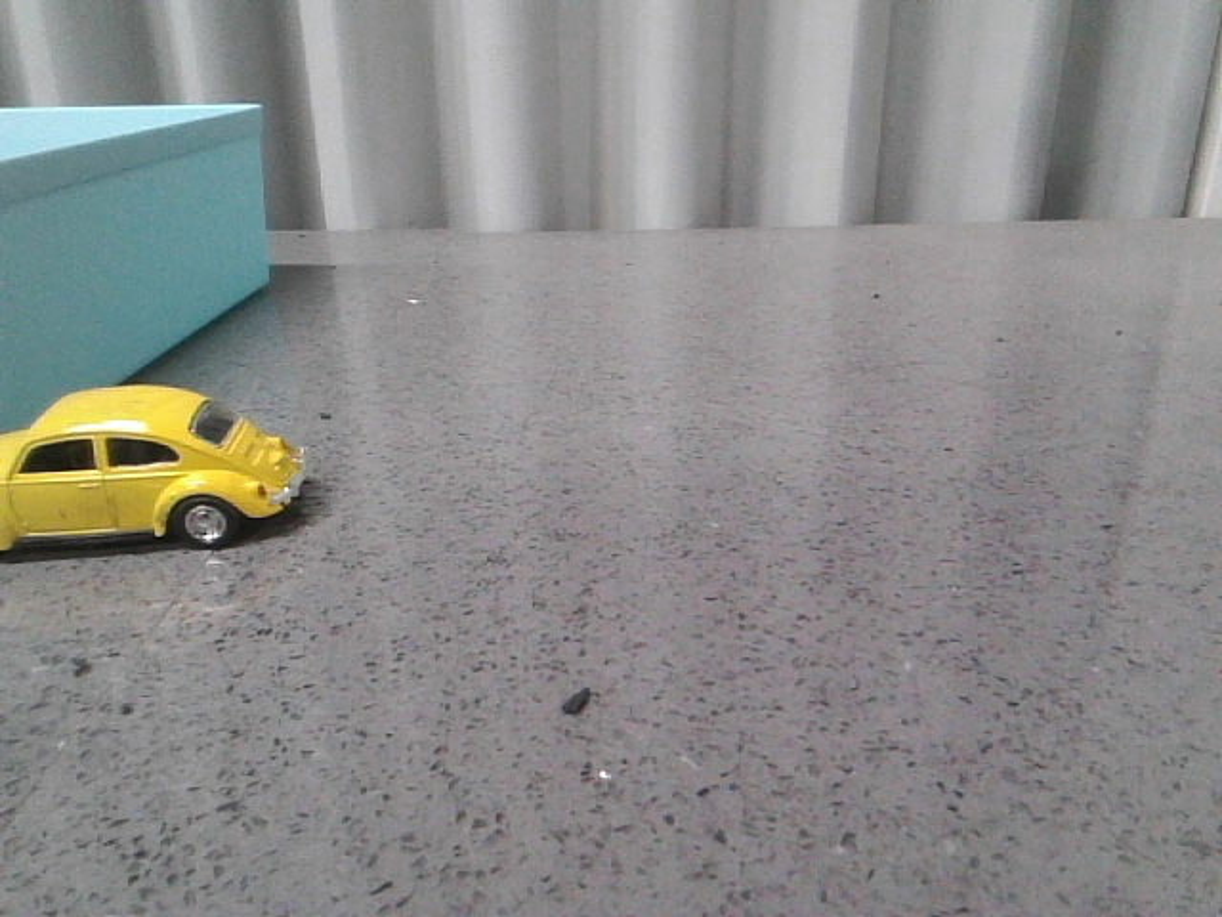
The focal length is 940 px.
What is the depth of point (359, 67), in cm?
69.5
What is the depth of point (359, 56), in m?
0.694
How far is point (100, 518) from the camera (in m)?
0.270
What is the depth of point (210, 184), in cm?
48.2
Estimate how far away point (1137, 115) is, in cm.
69.9
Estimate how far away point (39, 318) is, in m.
0.342
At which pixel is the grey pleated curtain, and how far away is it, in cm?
(379, 113), 71.8 cm
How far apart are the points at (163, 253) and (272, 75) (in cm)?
40.4
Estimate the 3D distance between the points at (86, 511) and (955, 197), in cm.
66.5
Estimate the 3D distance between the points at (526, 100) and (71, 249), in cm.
41.0
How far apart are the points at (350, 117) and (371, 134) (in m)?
0.020
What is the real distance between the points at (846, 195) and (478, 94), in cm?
28.7
